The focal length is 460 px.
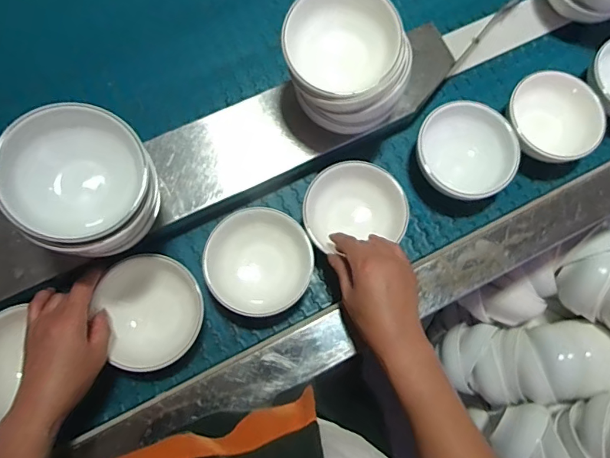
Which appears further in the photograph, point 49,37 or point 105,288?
point 49,37

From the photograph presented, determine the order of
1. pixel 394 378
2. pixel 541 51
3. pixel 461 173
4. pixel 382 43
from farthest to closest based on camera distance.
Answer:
pixel 541 51
pixel 461 173
pixel 382 43
pixel 394 378

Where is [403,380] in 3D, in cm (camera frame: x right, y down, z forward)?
(8.5, 13.2, 39.9)

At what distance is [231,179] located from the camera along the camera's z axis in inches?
20.43

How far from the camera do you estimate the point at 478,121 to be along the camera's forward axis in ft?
1.76

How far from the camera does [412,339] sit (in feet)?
1.34

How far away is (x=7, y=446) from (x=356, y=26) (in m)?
0.48

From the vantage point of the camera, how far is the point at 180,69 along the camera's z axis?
0.58 meters

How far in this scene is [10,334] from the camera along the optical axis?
0.45 metres

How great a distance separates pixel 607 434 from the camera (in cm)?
58.2

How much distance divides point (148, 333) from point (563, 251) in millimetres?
583

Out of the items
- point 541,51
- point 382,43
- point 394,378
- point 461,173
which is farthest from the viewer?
point 541,51

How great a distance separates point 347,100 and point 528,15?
1.197ft

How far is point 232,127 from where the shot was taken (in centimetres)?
52.6

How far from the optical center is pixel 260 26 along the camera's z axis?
1.970 feet

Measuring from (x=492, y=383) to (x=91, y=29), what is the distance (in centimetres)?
75.6

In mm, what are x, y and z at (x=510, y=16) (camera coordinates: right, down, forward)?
(279, -289, 627)

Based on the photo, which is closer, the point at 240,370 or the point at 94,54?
the point at 240,370

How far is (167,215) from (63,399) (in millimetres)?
200

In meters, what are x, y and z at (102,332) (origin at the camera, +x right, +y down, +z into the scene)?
(-0.196, 0.100, 0.444)

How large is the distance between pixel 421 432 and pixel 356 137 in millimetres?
314

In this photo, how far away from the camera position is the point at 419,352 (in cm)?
40.4
